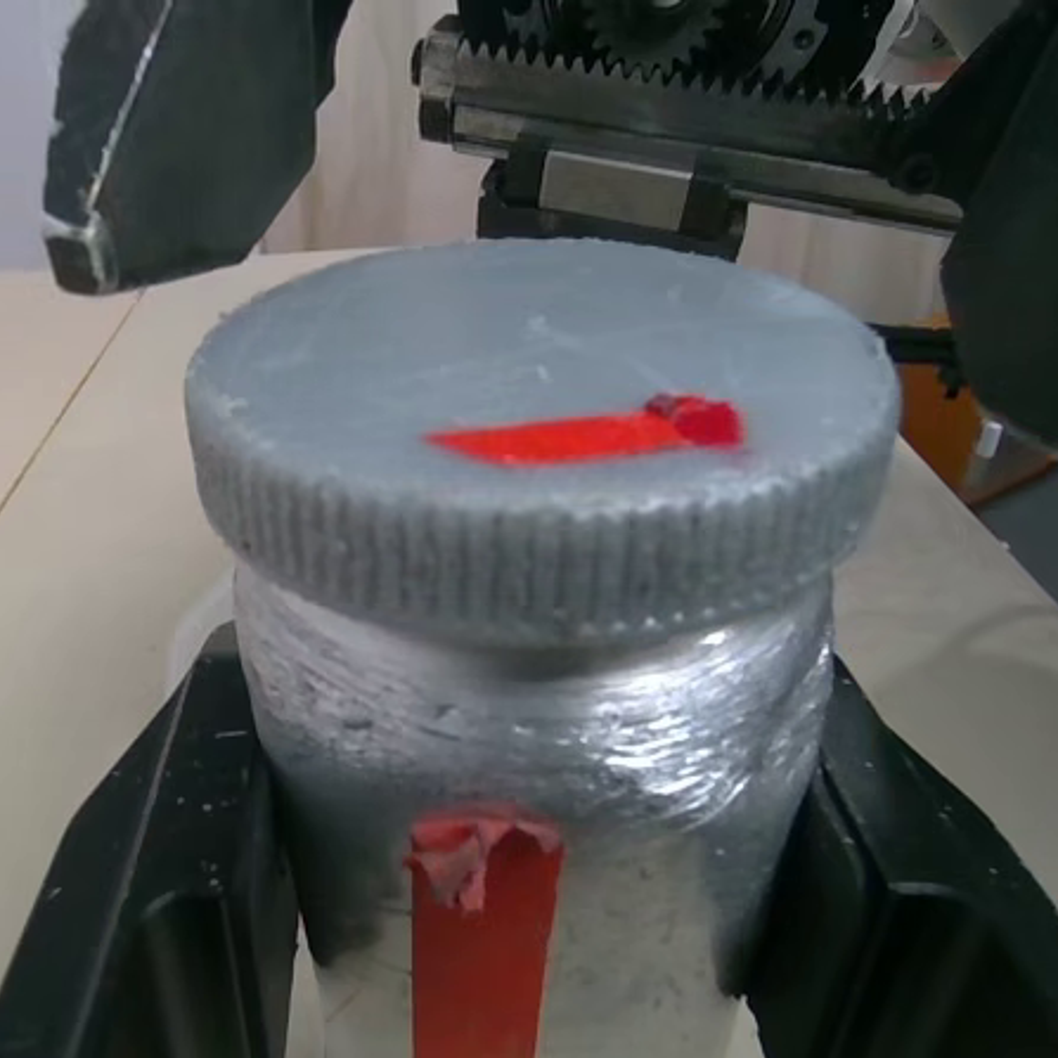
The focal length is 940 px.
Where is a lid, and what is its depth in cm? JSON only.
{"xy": [538, 434], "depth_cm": 5.5}
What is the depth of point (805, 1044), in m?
0.07
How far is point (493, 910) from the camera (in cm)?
6.1
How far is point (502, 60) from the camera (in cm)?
10.8
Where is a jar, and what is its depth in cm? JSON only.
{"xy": [524, 808], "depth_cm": 5.7}
